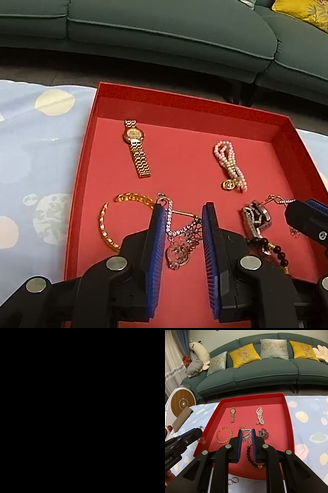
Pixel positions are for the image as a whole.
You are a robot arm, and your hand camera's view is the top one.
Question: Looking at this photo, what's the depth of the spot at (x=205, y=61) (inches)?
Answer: 33

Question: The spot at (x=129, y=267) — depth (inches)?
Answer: 3

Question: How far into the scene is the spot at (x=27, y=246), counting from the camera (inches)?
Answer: 7

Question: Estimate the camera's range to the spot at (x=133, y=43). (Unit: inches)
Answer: 29

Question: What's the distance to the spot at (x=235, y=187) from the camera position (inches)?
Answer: 11

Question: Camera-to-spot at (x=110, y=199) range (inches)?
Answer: 9

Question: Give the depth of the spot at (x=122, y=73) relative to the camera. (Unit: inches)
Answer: 41

